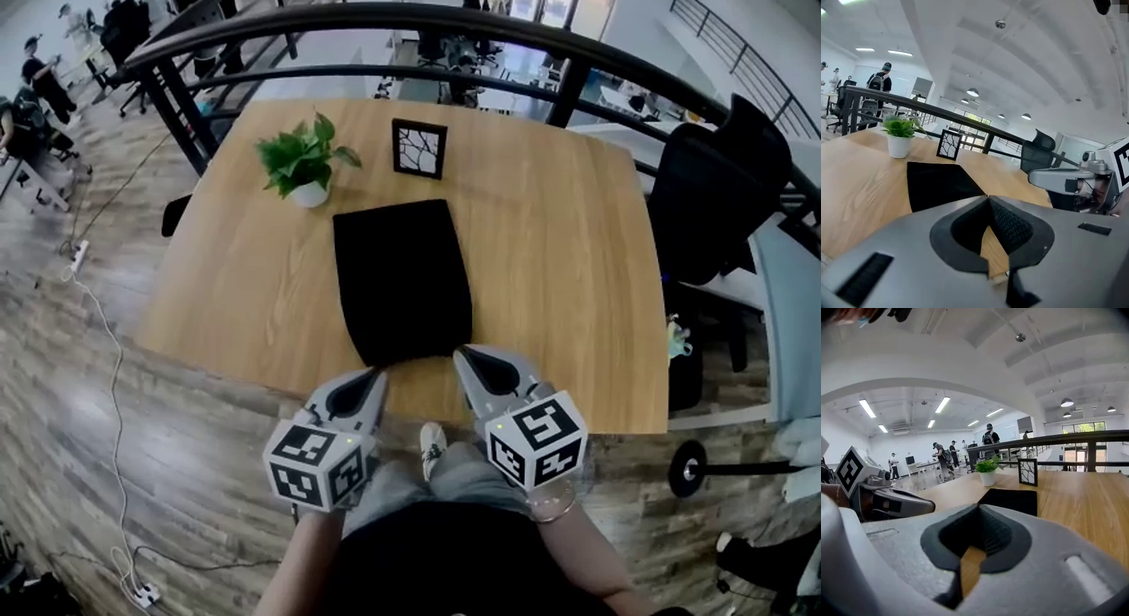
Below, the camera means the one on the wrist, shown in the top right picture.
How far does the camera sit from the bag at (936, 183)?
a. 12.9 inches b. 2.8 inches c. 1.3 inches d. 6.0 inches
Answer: a. 12.9 inches
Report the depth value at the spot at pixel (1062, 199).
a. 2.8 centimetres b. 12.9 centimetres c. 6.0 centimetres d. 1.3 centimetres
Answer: b. 12.9 centimetres
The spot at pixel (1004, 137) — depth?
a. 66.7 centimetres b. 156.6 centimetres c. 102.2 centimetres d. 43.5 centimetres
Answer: c. 102.2 centimetres
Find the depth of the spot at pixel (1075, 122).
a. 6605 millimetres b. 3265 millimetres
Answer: b. 3265 millimetres
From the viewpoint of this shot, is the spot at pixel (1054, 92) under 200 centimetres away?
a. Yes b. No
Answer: b. No
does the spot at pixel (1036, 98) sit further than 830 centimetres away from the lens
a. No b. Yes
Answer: a. No
